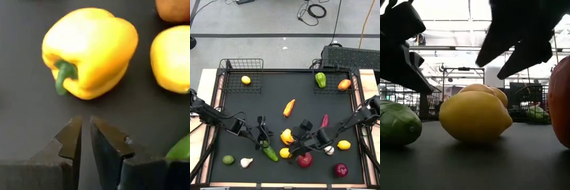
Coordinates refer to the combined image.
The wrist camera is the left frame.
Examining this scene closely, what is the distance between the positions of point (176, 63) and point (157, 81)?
0.121ft

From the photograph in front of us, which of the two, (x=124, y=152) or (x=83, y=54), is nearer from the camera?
(x=124, y=152)

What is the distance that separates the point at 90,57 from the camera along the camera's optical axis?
13.1 cm

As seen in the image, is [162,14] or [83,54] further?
[162,14]

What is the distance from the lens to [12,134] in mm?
165

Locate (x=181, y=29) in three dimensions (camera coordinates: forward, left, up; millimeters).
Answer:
(177, -82, 63)

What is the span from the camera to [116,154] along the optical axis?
6.4 cm

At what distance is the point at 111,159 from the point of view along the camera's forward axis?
6.9 centimetres

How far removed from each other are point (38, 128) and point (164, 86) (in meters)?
0.131

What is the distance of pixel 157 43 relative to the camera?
18.2 centimetres

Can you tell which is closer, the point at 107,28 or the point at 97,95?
the point at 107,28

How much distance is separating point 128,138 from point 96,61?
73mm

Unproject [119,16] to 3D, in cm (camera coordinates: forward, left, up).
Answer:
(25.3, -3.4, 11.3)

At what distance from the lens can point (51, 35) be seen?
0.141m

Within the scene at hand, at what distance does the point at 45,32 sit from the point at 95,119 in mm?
189

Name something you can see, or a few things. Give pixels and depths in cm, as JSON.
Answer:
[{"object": "lemon", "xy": [185, 58], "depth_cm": 16.2}]

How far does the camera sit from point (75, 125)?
0.088 metres

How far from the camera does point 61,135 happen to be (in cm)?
7.6
